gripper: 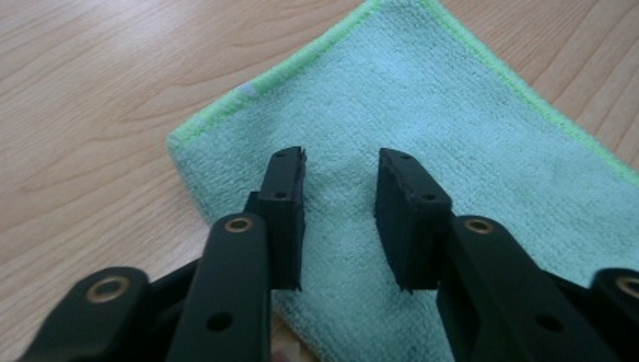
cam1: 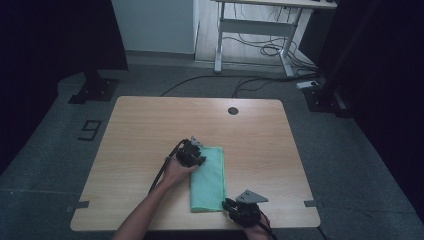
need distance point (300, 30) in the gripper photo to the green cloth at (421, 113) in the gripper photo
roughly 6.5 centimeters
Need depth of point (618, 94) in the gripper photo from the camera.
Roughly 13.8 centimeters from the viewpoint.
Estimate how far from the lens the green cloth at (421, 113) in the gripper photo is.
12.0 centimeters.
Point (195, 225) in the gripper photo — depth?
It's roughly 10.9 centimeters from the lens.
